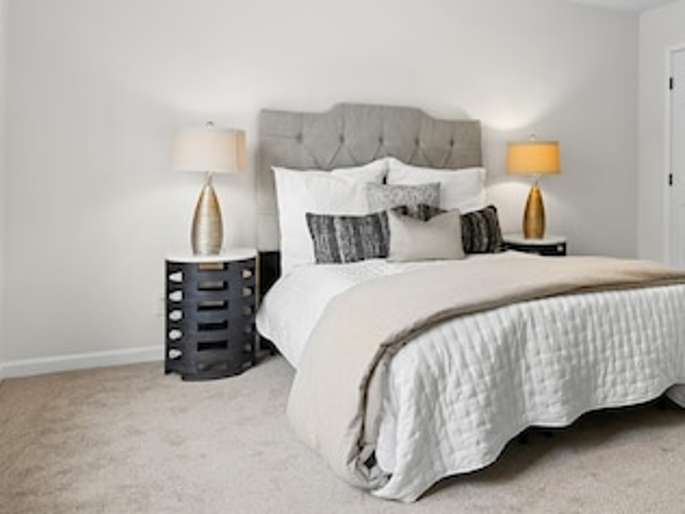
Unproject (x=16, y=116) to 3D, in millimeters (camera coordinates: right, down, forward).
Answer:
(-1602, -730, 3718)

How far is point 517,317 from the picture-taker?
2378 millimetres

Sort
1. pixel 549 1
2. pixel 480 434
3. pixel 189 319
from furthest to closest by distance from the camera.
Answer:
1. pixel 549 1
2. pixel 189 319
3. pixel 480 434

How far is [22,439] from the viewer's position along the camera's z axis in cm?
293

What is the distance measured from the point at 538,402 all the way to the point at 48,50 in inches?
119

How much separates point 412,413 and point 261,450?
77 cm

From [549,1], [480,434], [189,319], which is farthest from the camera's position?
[549,1]

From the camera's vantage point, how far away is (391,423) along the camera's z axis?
2.23 m

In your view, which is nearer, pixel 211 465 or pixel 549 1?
pixel 211 465

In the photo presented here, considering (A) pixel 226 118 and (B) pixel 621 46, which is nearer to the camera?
(A) pixel 226 118

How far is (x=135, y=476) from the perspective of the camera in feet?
8.30

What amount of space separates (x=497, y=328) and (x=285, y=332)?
54.5 inches

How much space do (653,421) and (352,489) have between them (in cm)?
131

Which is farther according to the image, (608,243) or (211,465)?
(608,243)

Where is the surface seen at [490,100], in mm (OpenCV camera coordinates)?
(1059, -1110, 4549)

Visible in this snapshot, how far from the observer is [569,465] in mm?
2341

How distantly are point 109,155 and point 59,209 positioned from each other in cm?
37

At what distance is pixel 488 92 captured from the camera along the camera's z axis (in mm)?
4535

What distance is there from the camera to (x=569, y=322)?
245cm

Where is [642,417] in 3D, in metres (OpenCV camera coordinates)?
(1.29, 0.69, 2.71)

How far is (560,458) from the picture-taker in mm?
2401

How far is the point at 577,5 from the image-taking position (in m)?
4.70

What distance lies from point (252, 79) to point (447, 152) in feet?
4.29
